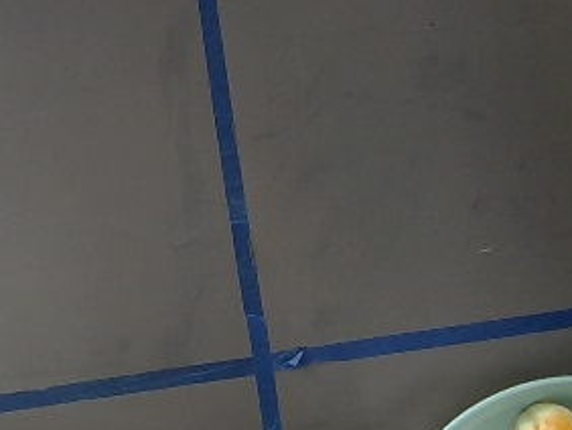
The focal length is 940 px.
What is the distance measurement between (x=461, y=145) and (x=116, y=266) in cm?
19.5

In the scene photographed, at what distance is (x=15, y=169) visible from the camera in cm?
49.2

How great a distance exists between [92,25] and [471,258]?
0.24 meters

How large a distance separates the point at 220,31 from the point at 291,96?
52mm

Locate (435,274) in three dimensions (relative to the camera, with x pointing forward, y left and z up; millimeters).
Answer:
(515, -79, -32)

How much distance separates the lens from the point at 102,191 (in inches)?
19.57

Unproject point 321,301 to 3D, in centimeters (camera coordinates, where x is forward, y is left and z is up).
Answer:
(50.7, -1.9, -4.6)

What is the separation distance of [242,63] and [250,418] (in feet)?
0.62

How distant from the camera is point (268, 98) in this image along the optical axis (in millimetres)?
511

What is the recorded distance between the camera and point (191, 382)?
0.50 meters

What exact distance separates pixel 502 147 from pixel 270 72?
129mm

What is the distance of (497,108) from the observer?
525 millimetres

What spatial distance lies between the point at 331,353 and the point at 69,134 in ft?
0.60

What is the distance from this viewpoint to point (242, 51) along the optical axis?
51.1cm

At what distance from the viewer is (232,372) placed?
1.637 feet

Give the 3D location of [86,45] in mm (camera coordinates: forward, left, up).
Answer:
(501, 107, 91)

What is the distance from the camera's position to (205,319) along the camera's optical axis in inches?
19.65

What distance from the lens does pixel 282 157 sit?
51.0 cm
